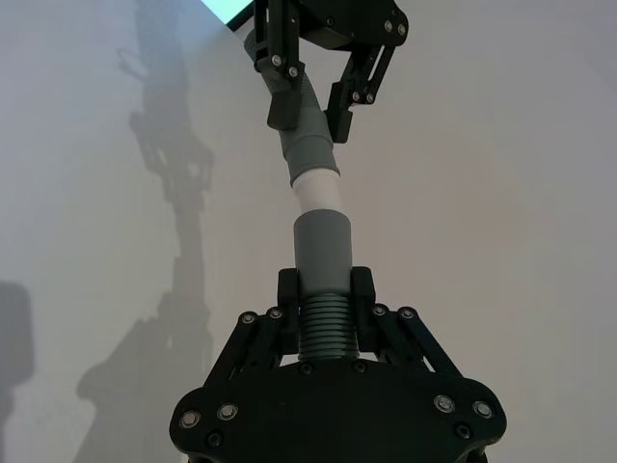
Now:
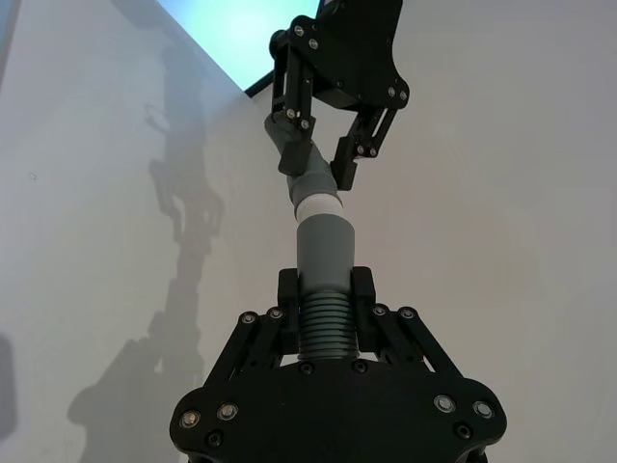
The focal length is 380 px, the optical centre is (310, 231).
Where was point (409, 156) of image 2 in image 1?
[406, 92]
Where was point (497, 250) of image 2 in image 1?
[498, 190]
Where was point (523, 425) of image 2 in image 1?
[516, 360]
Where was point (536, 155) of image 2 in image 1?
[542, 87]
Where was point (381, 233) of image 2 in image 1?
[378, 176]
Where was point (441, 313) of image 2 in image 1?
[439, 255]
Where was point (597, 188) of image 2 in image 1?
[604, 121]
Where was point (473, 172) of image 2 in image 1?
[475, 107]
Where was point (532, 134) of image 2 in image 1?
[539, 63]
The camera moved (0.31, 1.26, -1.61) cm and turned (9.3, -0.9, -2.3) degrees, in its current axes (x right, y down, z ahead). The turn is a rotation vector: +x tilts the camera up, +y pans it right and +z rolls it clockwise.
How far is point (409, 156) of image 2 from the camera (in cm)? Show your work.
Same point in image 1: (406, 92)
Lens distortion: small
Corrected for the turn = (406, 92) rotated by (-9.3, 0.9, 2.3) degrees = (412, 162)
Parallax in y = 162 - 156 = 6 px, too small to triangulate
Depth: about 68.3 cm
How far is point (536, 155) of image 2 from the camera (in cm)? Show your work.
Same point in image 1: (542, 87)
Lens distortion: small
Corrected for the turn = (542, 87) rotated by (-9.3, 0.9, 2.3) degrees = (544, 162)
Parallax in x = 544 - 536 = 8 px, too small to triangulate
Depth: about 59.0 cm
